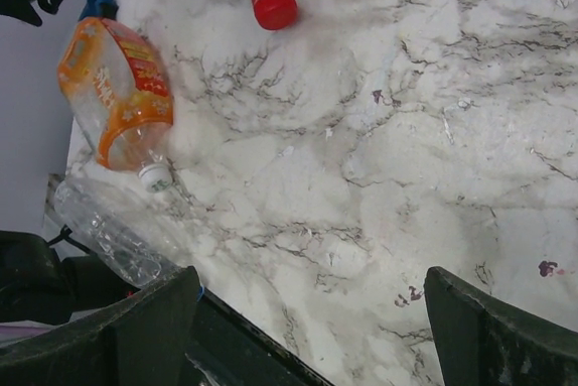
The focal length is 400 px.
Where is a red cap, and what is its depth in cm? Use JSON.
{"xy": [274, 0], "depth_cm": 28.9}
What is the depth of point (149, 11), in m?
0.454
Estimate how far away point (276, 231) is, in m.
0.330
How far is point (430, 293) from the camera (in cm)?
14.1
